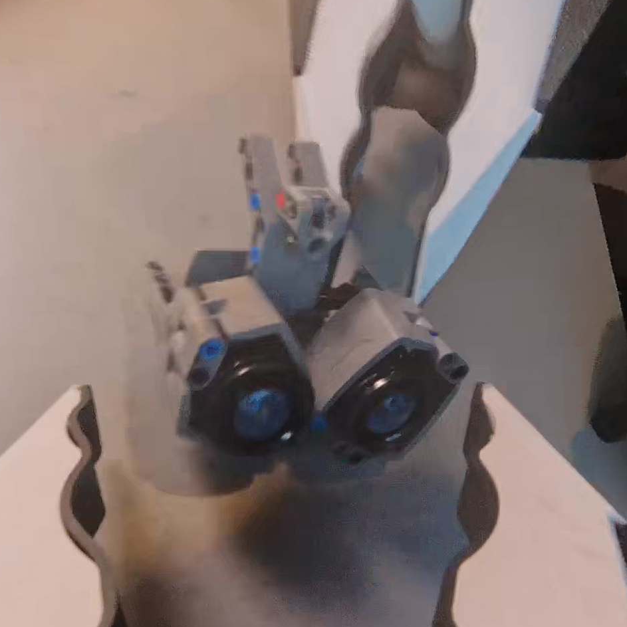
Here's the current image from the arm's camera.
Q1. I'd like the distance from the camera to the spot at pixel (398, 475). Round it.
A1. Approximately 18 centimetres.

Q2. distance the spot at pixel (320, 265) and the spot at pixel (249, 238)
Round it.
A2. Approximately 7 centimetres.

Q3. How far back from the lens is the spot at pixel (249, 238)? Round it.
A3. Approximately 22 centimetres.

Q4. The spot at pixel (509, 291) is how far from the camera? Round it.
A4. Approximately 27 centimetres.

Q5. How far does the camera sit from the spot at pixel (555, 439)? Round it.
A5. Approximately 22 centimetres.

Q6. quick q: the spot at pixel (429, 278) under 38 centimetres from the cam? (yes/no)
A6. Yes.

